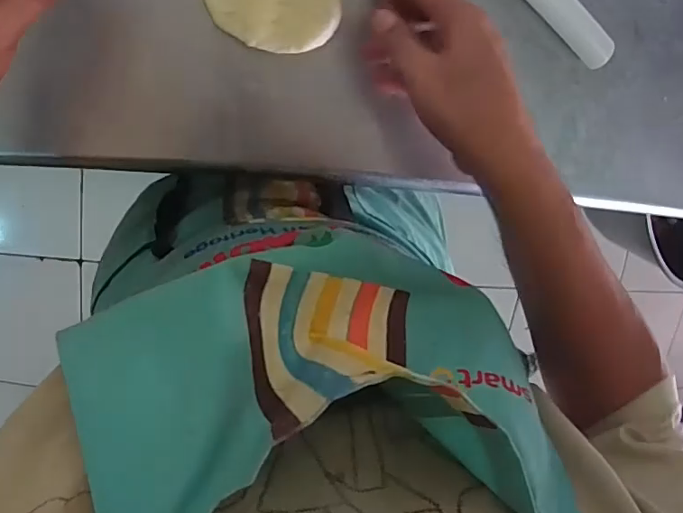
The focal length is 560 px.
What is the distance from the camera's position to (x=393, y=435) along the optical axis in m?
0.243

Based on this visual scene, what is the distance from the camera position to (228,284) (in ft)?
0.838

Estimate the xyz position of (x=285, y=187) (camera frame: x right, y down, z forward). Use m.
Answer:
(-0.048, -0.058, 0.470)

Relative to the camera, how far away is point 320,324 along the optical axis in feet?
0.948

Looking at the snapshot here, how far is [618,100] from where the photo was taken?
438mm

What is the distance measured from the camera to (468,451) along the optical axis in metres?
0.217

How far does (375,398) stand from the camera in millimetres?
255

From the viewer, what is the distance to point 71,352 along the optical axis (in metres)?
0.215

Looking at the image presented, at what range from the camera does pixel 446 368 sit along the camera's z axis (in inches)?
10.72

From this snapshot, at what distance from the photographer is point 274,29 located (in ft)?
1.148
